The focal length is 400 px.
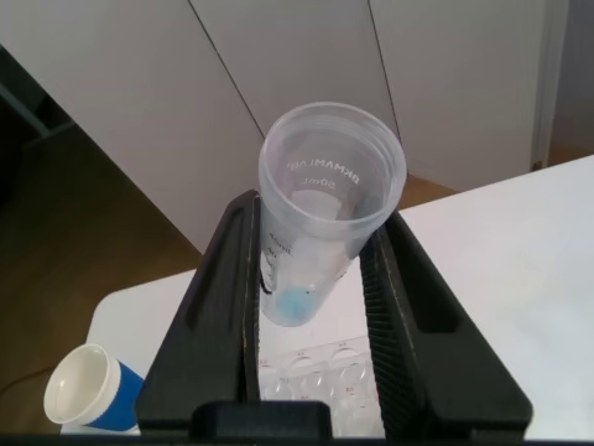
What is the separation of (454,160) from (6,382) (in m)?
1.987

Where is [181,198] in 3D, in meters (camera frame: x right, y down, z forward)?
(-0.372, -0.077, 1.259)

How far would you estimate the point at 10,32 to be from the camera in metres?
0.820

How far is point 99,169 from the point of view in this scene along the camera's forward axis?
243.8cm

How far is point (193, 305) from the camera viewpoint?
82mm

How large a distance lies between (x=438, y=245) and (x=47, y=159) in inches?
123.13

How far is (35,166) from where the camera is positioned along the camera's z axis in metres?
2.803

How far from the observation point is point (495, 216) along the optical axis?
0.435 metres

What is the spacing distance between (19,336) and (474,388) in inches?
88.39

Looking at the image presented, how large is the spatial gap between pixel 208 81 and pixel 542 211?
2.906 feet

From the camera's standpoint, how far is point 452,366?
0.074 meters

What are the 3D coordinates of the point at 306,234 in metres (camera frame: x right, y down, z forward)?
(0.002, 0.003, 0.098)

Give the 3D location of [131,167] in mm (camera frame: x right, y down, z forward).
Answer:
(-483, -161, 1133)

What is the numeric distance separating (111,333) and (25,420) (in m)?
1.397

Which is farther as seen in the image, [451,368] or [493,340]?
[493,340]

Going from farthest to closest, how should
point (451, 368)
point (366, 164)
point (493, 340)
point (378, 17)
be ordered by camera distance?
point (378, 17) → point (493, 340) → point (366, 164) → point (451, 368)

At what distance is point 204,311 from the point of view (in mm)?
81

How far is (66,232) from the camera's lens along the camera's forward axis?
215.9 cm

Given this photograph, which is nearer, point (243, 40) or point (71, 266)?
point (243, 40)

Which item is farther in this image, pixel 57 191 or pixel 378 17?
pixel 57 191

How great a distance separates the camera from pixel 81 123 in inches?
39.47

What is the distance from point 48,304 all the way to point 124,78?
4.546 feet

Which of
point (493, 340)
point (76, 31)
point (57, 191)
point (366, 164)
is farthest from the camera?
point (57, 191)
